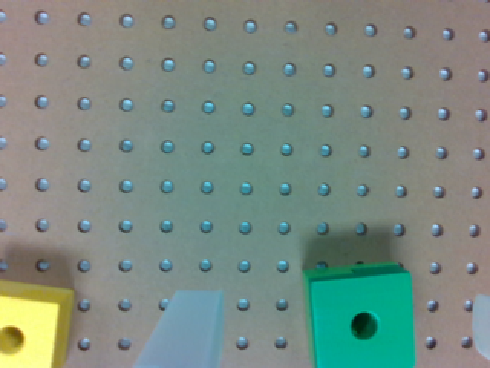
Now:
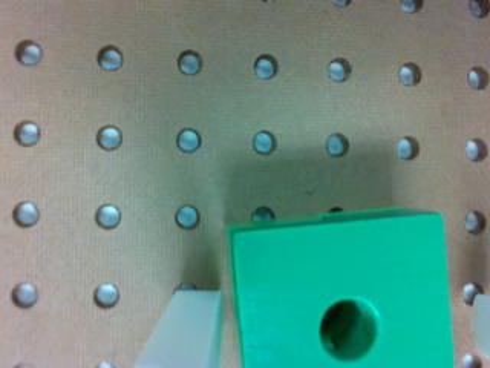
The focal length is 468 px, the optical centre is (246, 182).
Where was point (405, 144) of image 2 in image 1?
[397, 227]
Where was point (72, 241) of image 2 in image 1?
[228, 278]
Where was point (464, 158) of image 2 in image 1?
[430, 235]
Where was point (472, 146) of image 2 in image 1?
[435, 227]
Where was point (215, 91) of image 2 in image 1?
[297, 203]
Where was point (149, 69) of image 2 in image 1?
[265, 193]
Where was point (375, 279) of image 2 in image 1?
[377, 304]
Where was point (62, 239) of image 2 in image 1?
[223, 277]
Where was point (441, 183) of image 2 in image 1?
[417, 248]
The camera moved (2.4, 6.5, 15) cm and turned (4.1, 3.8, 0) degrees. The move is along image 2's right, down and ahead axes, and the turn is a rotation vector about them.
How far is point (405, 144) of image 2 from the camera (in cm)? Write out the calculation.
Same point in image 1: (397, 227)
Lens distortion: small
With the camera's turn undone = (397, 227) rotated by (-4.1, -3.8, 0) degrees = (365, 260)
Shift in y = 260 - 144 = 116 px
Pixels from centre = 260 - 182 = 78 px
Depth = (focal length · move down - pixels from centre · move ahead) / shift = (468 · 6.5 - 78 · 15) / 116 = (3042 - 1170) / 116 = 1872 / 116 = 16.1 cm
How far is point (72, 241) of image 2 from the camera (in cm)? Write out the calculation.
Same point in image 1: (228, 278)
Lens distortion: small
With the camera's turn undone = (228, 278) rotated by (-4.1, -3.8, 0) degrees = (196, 314)
Shift in x = 196 - 72 = 124 px
Pixels from centre = 196 - 246 = -50 px
Depth = (focal length · move right - pixels from centre · move ahead) / shift = (468 · 2.4 - (-50) · 15) / 124 = (1123.2 - (-750)) / 124 = 1873.2 / 124 = 15.1 cm
